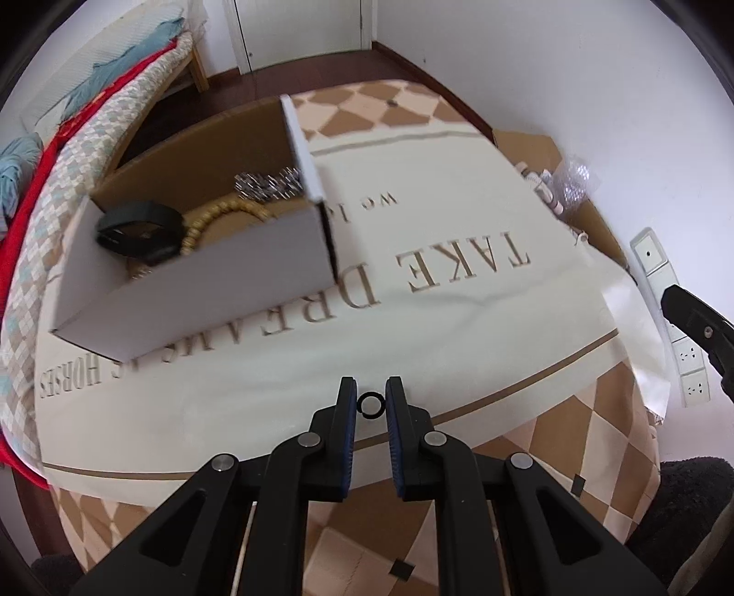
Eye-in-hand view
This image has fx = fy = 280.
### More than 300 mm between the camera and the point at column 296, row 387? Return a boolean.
false

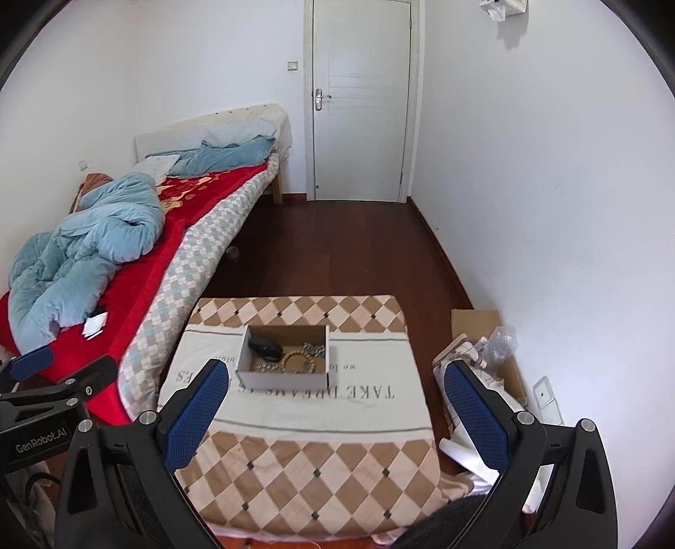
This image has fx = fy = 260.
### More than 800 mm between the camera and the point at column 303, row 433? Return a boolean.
false

